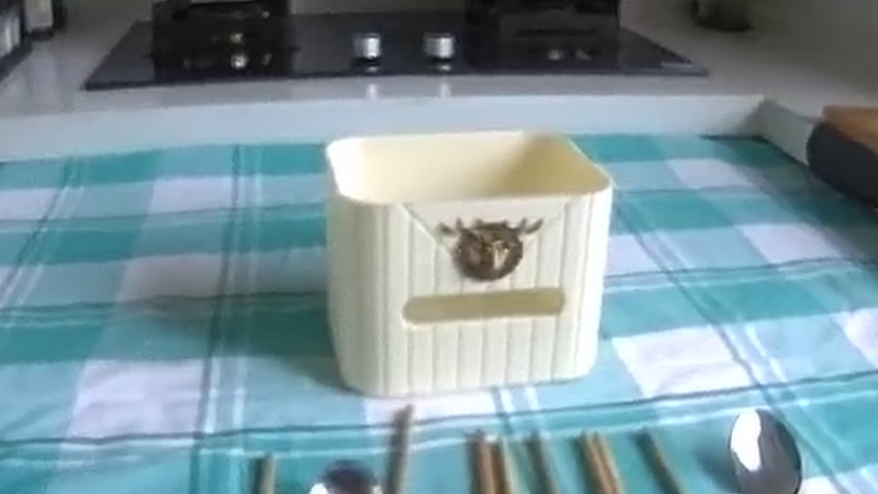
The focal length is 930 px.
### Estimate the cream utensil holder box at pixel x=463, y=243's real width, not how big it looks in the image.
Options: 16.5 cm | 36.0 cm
16.5 cm

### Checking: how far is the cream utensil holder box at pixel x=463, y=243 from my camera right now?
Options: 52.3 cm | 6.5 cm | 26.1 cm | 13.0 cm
52.3 cm

